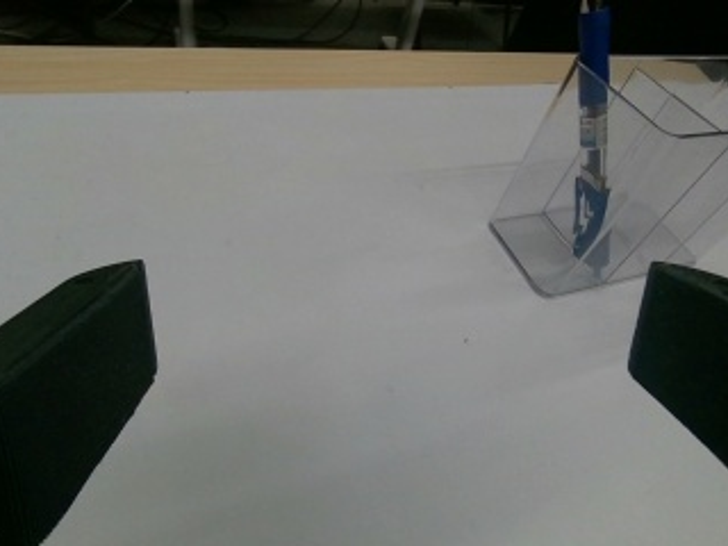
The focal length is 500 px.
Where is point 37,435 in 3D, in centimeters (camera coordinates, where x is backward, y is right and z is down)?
(-6.0, -4.0, 2.0)

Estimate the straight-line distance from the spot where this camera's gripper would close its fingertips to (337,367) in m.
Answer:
0.10

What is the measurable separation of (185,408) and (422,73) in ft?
1.18

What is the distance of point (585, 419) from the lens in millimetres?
216

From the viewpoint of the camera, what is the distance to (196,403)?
18.6 centimetres

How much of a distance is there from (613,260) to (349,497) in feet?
0.58

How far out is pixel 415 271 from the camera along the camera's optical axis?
9.97 inches

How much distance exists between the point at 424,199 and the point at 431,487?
0.545ft

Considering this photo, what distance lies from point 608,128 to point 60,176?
0.854ft

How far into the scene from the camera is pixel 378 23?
1908 mm

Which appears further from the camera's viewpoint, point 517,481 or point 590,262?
point 590,262

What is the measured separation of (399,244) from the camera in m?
0.26

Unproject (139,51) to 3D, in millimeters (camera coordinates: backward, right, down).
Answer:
(-375, -172, -170)

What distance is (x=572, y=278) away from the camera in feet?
0.83

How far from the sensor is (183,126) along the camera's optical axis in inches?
11.58

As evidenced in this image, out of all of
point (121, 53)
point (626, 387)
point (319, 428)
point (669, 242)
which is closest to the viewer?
point (319, 428)

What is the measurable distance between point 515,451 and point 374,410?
59 millimetres

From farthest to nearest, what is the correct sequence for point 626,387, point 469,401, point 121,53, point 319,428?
point 121,53, point 626,387, point 469,401, point 319,428

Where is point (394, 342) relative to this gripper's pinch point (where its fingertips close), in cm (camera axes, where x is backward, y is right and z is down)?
(-10.9, 0.5, 2.4)

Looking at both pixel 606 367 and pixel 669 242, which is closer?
pixel 606 367

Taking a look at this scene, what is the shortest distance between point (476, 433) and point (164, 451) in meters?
0.12

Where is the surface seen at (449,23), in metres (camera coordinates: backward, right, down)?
(-2.045, 0.354, -1.034)

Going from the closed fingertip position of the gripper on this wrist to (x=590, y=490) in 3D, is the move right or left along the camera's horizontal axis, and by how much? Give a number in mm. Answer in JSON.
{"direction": "right", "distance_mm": 81}

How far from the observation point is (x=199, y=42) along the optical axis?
1.57m

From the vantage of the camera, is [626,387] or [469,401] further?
[626,387]

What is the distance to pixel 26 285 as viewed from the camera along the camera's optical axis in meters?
0.20

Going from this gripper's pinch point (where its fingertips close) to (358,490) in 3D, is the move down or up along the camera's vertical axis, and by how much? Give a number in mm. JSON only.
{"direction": "down", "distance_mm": 71}
